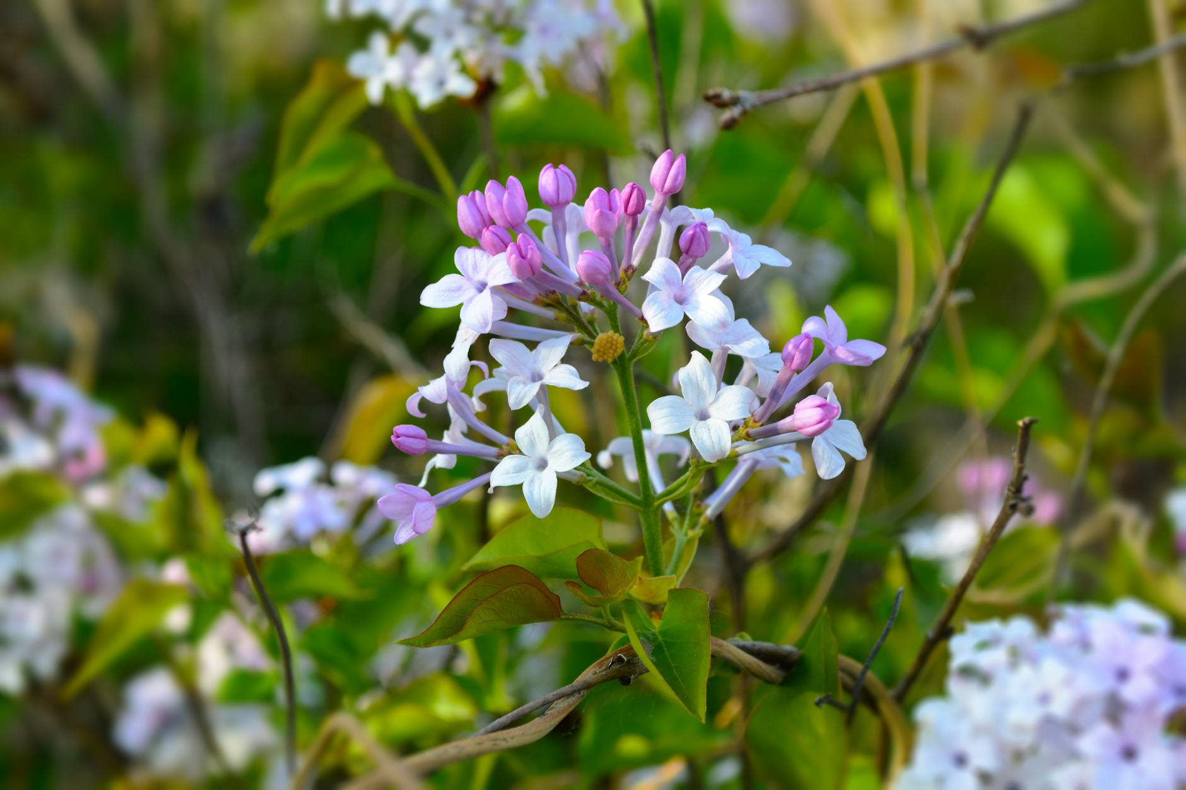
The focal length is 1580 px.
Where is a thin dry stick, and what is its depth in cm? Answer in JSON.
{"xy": [911, 344], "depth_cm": 36.4}
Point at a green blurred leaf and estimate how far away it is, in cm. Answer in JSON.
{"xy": [491, 608], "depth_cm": 26.5}
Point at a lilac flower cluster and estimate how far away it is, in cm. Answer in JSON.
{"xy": [571, 314], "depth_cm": 27.9}
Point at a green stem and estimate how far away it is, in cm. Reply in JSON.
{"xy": [639, 458], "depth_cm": 27.1}
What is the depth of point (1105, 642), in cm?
37.3
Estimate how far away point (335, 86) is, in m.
0.414
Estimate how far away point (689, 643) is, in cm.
26.2
